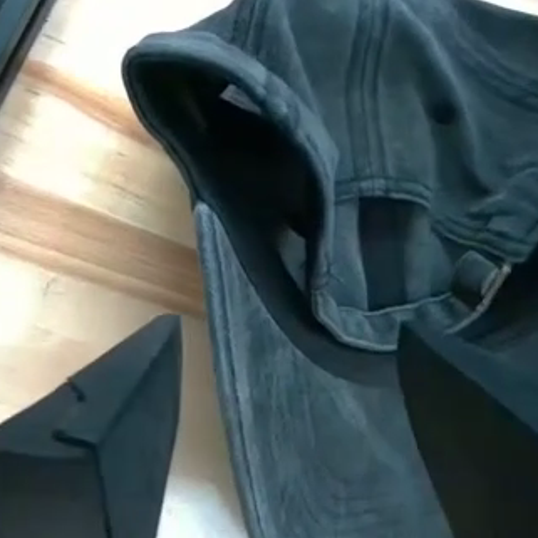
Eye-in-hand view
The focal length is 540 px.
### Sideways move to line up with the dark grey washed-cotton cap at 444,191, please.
68 mm to the right

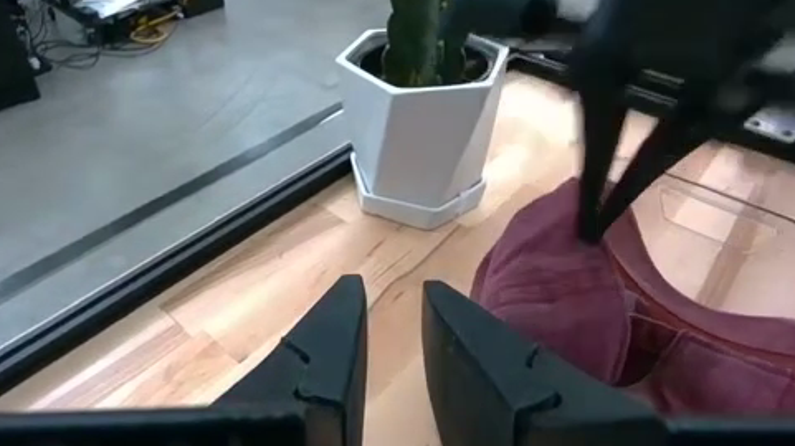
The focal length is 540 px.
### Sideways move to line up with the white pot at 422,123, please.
44 mm to the right

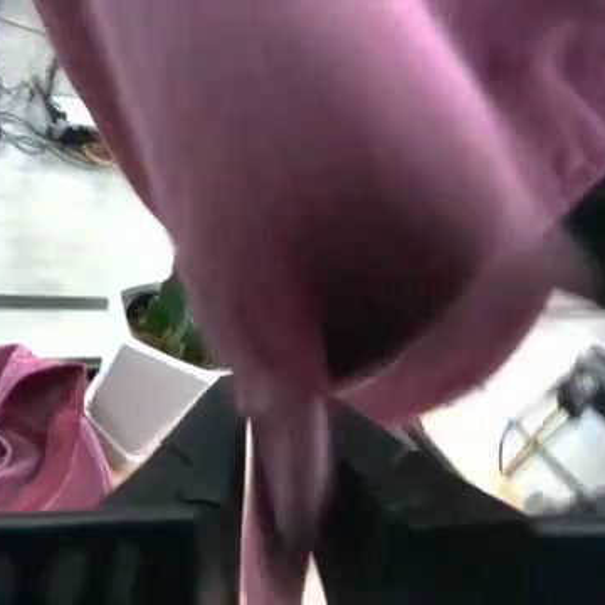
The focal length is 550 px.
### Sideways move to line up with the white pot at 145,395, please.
77 mm to the left

